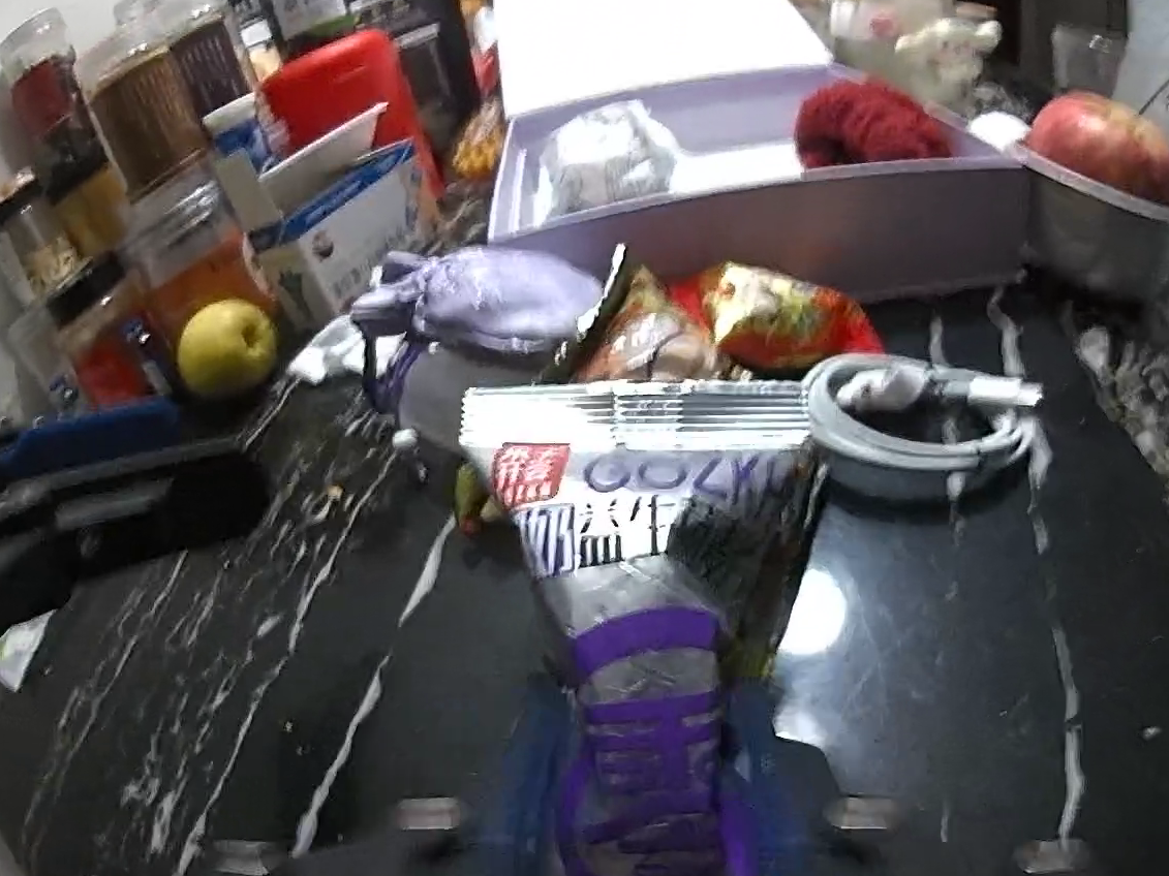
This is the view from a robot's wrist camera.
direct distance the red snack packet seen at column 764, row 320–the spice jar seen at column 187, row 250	30.6 cm.
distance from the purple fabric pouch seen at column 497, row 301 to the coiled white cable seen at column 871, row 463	11.0 cm.
